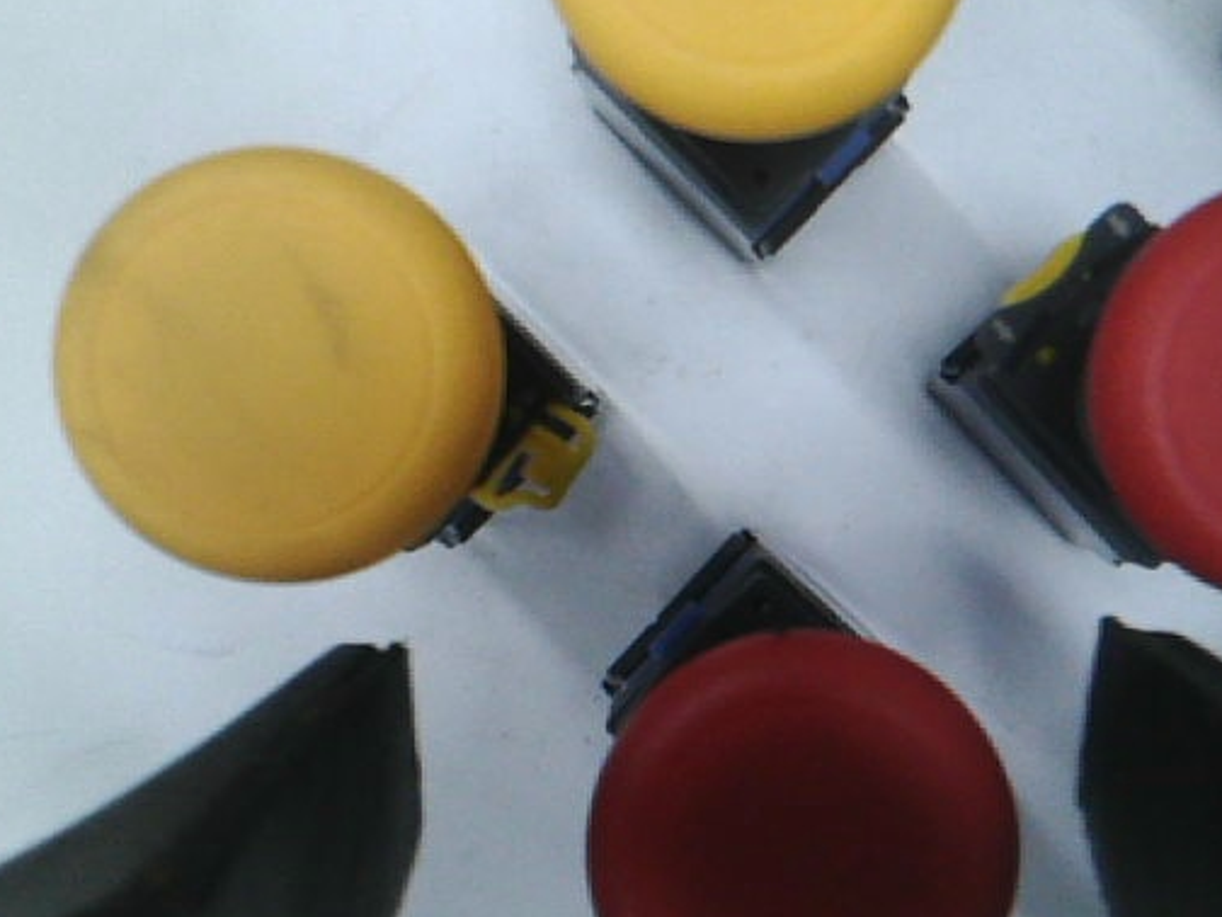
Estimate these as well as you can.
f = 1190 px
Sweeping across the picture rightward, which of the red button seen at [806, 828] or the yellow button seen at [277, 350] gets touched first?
The yellow button
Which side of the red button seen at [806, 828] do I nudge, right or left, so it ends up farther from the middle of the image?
Left
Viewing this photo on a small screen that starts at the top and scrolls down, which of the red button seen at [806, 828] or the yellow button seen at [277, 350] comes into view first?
The yellow button
